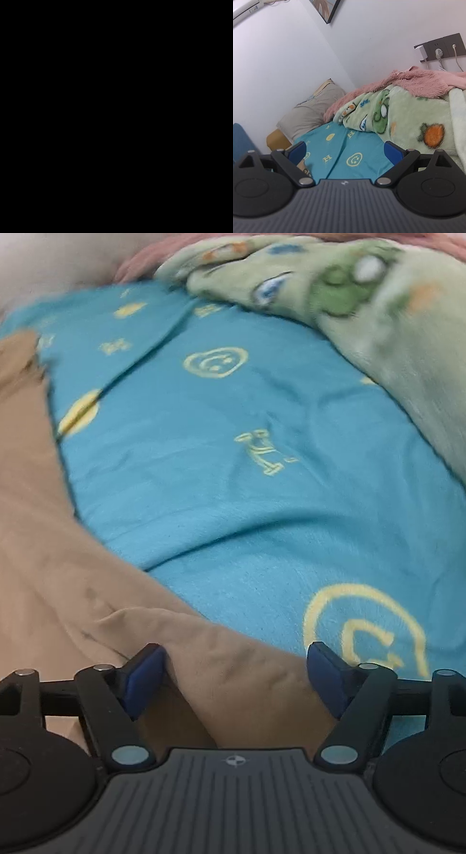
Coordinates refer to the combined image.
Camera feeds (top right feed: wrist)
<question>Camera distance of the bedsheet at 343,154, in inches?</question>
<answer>About 23.8 inches from the camera.</answer>
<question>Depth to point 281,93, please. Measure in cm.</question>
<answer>It's 121.3 centimeters away.</answer>
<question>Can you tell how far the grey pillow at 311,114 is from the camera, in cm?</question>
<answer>Roughly 111.8 centimeters.</answer>
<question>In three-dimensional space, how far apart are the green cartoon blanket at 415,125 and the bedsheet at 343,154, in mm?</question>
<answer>Roughly 412 millimeters.</answer>
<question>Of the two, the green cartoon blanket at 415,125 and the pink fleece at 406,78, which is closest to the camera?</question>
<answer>The green cartoon blanket is closer to the camera.</answer>
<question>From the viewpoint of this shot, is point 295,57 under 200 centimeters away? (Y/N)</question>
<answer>Y</answer>
